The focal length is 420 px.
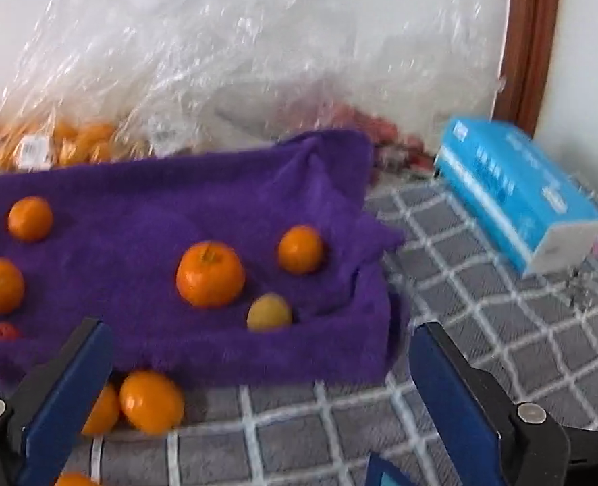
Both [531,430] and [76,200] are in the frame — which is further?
[76,200]

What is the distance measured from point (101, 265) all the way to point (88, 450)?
0.147m

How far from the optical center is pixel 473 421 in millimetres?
74

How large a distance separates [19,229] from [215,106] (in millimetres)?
212

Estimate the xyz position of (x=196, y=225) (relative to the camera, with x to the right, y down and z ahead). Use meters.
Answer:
(-0.082, -0.013, 0.327)

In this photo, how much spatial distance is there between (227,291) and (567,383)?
232mm

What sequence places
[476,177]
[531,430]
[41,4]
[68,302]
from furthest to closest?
[41,4] → [476,177] → [68,302] → [531,430]

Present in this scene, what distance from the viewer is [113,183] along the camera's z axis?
0.349 meters

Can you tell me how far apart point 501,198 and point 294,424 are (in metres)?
0.231

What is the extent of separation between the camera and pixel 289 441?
20.3 centimetres

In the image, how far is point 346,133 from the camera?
37.8cm

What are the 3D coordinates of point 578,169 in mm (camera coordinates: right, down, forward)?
(391, -93, 477)

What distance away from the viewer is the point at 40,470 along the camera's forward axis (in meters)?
0.058

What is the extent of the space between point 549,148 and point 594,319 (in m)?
0.365

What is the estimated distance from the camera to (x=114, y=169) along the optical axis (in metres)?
0.347

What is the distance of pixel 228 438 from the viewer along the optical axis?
0.666 feet

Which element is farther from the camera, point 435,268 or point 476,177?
point 476,177

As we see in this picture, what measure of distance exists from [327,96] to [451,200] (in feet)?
0.492

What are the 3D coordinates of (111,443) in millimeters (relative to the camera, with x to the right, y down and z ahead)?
(-99, 111, 191)

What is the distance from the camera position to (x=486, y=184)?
1.059 ft

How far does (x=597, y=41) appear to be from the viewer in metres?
0.387

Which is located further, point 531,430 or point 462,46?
point 462,46

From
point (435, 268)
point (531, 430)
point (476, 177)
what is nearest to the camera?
point (531, 430)
